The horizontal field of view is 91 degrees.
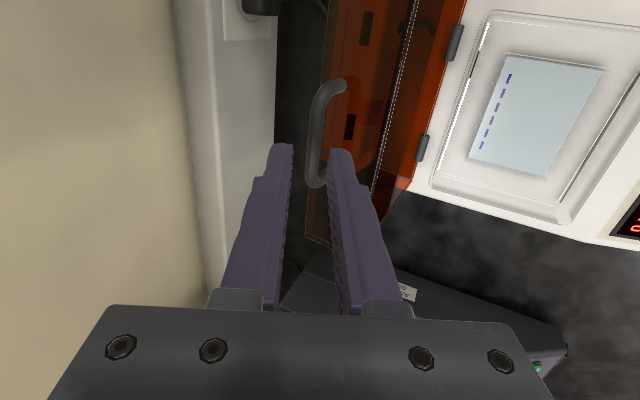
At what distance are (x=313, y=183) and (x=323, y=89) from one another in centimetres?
5.6

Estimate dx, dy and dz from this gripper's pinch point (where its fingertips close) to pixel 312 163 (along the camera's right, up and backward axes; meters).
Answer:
(0.001, 0.001, -0.022)

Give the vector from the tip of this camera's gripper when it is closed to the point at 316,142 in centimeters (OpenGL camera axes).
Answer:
(0.3, 1.2, -1.5)

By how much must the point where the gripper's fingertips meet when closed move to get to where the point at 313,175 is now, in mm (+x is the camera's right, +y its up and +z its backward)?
(1, -6, -26)

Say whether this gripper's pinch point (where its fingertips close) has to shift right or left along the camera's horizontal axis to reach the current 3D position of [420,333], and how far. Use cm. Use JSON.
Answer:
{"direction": "right", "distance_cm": 2.5}

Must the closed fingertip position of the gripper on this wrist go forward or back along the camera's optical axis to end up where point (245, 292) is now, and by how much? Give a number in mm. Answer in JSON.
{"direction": "back", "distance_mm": 92}

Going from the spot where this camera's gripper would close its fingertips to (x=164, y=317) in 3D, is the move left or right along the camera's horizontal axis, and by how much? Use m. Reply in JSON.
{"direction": "left", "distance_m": 0.024}

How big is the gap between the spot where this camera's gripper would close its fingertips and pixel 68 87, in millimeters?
188

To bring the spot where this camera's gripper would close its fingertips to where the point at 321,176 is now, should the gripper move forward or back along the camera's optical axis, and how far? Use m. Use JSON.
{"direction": "forward", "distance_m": 0.042}

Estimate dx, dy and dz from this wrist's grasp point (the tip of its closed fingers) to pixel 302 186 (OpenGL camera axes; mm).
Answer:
(-23, 1, -343)

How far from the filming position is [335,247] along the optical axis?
0.110m

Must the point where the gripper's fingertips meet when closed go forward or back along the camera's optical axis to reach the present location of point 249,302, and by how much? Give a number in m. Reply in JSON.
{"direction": "back", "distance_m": 0.094}

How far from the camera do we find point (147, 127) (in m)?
0.290

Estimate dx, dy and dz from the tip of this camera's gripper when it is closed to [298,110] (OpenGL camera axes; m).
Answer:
(-0.025, 0.106, -0.283)

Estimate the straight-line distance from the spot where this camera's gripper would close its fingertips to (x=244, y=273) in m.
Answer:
0.094

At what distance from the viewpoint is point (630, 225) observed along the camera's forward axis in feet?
1.001

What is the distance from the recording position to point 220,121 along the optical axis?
32.0 cm

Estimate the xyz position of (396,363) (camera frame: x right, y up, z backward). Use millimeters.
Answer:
(14, -29, -56)
